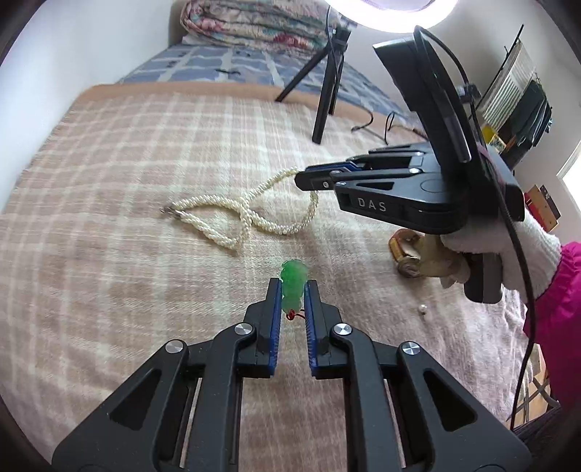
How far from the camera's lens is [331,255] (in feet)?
0.687

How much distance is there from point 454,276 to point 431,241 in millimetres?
39

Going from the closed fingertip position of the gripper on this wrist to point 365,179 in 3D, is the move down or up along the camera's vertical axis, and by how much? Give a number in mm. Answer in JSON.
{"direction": "up", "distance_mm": 69}

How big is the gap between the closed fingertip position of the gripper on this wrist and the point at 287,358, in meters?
0.062

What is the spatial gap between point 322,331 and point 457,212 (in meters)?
0.083

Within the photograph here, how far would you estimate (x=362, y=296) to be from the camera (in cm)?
19.2

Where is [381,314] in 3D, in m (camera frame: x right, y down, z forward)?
(0.084, 0.080, 0.186)

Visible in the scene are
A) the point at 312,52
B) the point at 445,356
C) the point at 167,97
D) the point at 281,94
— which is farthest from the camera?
the point at 312,52

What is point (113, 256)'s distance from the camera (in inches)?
5.64

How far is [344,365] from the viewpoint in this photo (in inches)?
2.43

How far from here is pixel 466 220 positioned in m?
0.091

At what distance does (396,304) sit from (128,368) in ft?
0.784

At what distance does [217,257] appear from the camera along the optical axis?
0.579ft

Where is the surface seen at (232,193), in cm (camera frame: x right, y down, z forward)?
(-5.9, -3.6, 21.9)

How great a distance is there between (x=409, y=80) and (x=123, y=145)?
0.306 m

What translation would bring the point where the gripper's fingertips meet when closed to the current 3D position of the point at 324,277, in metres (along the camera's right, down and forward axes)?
(0.030, 0.008, 0.063)

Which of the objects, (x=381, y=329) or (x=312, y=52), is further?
(x=312, y=52)

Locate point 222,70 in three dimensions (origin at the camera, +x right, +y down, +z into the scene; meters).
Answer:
(-0.183, -0.418, 0.465)

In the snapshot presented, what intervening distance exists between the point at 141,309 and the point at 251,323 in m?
0.112

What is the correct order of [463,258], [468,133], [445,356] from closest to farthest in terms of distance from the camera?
[468,133] < [463,258] < [445,356]

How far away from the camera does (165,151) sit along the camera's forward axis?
0.227 metres

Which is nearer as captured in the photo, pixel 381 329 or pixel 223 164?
pixel 381 329

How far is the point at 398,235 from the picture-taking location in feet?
0.780

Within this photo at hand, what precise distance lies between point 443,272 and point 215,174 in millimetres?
234

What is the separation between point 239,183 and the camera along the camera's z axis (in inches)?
9.00

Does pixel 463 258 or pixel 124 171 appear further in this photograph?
pixel 124 171

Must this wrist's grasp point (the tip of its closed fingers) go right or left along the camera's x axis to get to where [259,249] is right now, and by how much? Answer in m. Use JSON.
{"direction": "left", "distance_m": 0.027}
